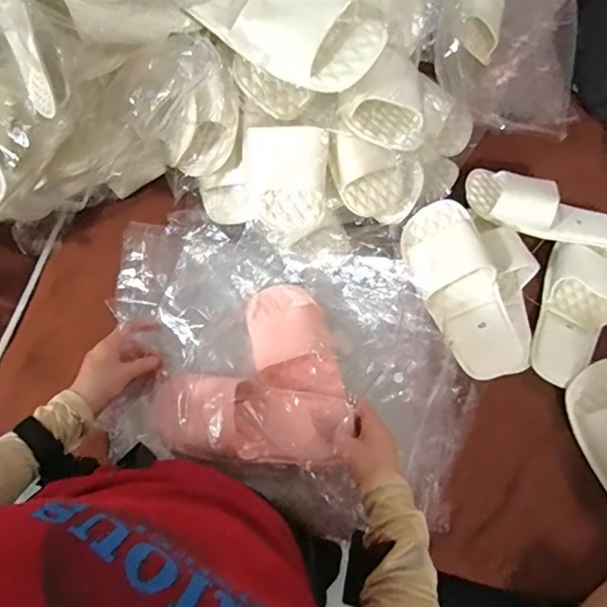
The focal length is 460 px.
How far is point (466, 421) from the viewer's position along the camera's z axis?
0.600 m

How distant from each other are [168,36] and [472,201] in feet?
1.476

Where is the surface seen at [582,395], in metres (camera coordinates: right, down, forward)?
(0.362, 0.120, 0.620)

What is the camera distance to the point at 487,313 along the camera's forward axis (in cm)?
60.8

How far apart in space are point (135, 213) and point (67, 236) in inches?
3.95

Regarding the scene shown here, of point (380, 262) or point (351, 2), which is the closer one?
point (351, 2)

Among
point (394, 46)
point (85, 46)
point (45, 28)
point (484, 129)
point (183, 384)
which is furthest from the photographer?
point (484, 129)

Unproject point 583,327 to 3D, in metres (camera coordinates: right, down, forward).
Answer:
(0.383, 0.033, 0.655)

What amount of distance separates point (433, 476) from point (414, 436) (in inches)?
1.96

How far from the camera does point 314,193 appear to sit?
0.562 metres

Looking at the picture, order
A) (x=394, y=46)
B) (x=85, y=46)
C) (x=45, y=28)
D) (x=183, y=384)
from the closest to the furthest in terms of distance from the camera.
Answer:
(x=45, y=28)
(x=85, y=46)
(x=394, y=46)
(x=183, y=384)

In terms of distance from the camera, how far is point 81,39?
44.2 cm

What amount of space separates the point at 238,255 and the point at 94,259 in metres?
0.211

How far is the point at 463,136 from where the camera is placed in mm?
719

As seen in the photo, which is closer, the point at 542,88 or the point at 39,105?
the point at 39,105

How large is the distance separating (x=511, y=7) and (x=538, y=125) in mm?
228

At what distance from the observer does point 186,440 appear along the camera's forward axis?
515mm

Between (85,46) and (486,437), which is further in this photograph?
(486,437)

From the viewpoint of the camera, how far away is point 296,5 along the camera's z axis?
0.456 m

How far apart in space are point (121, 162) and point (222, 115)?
16.4cm

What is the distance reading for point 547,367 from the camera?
63.4 centimetres

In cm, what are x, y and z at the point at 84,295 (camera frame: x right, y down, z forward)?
(-30.5, -1.1, 61.9)

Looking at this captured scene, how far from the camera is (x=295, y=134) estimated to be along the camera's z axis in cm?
52.5
